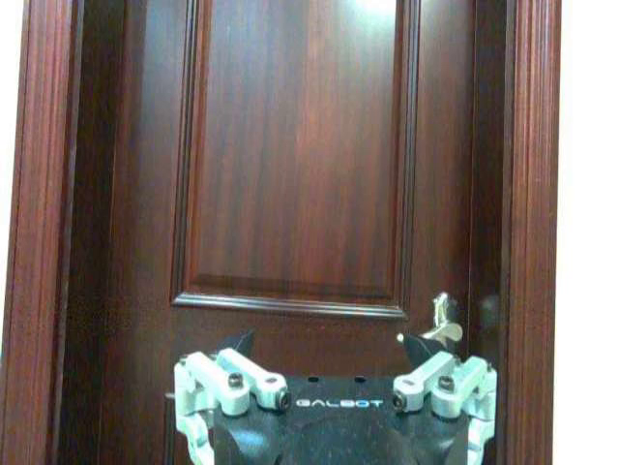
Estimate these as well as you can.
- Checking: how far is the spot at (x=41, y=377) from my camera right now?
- 0.497 metres
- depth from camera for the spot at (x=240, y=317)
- 0.623 metres
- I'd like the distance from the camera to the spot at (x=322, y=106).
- 0.656 metres
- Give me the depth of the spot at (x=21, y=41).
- 0.521 metres
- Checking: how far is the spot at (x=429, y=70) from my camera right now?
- 0.657 metres
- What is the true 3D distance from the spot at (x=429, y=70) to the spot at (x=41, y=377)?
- 0.813 metres
